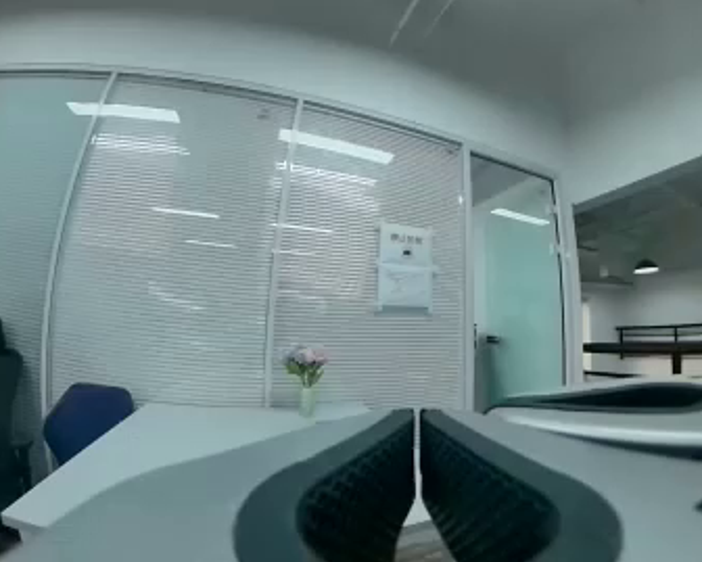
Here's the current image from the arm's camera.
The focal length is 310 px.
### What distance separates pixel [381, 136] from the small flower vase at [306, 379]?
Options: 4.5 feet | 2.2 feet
4.5 feet

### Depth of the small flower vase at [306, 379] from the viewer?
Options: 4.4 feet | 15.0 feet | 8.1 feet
4.4 feet

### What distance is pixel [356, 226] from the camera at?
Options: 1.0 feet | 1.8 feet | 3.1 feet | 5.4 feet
5.4 feet

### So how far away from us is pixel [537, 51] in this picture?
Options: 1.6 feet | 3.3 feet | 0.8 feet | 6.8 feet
6.8 feet

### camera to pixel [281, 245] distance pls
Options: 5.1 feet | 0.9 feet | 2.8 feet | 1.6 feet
5.1 feet

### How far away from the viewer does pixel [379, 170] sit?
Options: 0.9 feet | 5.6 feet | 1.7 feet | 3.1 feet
5.6 feet

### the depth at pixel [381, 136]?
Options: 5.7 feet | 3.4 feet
5.7 feet

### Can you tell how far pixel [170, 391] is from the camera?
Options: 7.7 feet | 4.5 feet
4.5 feet

